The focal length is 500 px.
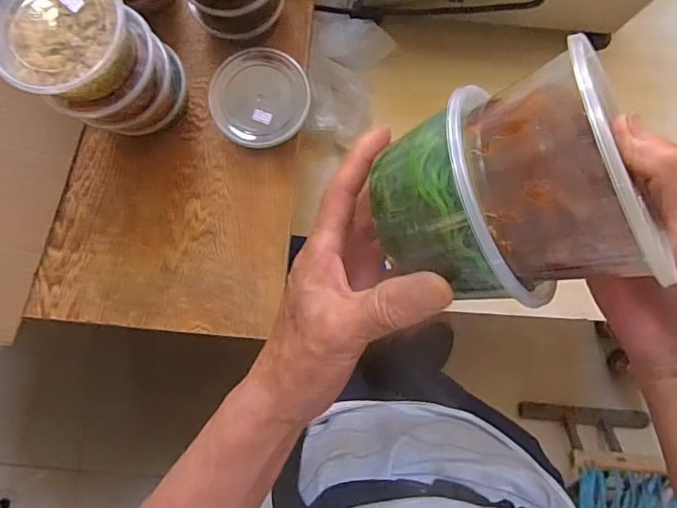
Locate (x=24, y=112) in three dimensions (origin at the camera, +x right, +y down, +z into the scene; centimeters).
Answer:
(-37.2, -17.1, 57.7)

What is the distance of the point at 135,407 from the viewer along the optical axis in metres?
1.465

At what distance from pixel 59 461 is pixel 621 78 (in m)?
1.720

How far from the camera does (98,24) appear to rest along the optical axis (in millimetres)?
394

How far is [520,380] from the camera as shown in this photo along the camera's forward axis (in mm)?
1336

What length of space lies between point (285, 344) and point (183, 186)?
39.3cm

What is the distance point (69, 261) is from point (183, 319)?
15.5 cm

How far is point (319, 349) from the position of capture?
0.856 ft

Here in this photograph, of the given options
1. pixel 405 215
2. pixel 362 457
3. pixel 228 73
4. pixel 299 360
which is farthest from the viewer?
pixel 228 73

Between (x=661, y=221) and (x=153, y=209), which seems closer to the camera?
(x=661, y=221)

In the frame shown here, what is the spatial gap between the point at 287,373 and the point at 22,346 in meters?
1.496

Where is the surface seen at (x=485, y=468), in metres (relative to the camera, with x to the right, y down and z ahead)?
(0.102, 0.147, 0.376)

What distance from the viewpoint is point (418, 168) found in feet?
0.767

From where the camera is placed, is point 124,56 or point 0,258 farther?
point 0,258

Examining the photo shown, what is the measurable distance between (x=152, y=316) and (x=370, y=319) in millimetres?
434

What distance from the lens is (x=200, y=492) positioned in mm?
295

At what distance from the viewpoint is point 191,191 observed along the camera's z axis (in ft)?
2.002

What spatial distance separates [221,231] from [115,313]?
0.521ft

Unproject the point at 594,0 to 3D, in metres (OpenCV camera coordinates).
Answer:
(0.354, -0.352, 0.656)

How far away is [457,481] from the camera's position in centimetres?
36.3

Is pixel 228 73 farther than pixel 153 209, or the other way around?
pixel 153 209

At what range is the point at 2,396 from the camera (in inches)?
62.12

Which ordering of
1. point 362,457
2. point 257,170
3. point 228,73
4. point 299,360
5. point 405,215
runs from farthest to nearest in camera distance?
point 257,170
point 228,73
point 362,457
point 299,360
point 405,215
